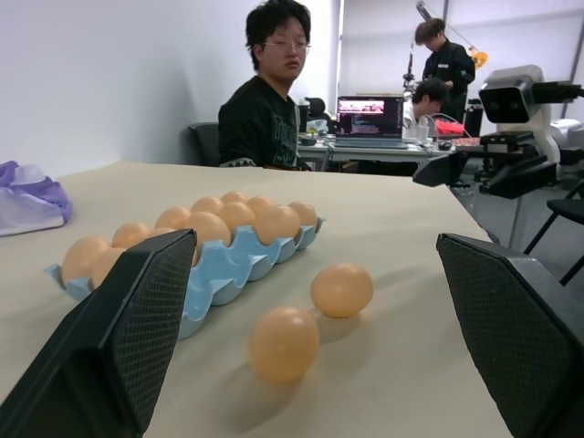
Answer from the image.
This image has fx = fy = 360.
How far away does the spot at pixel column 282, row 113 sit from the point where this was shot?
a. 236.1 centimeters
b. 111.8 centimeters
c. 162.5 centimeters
b. 111.8 centimeters
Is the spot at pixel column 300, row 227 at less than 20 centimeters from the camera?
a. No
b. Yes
a. No
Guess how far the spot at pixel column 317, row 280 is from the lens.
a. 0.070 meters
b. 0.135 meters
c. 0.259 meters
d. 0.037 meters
c. 0.259 meters
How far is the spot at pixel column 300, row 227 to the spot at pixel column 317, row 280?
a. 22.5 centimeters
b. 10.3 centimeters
b. 10.3 centimeters
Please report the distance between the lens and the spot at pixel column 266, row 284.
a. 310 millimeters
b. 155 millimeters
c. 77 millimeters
a. 310 millimeters
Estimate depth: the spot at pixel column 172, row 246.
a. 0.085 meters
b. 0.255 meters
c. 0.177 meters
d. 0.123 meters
a. 0.085 meters
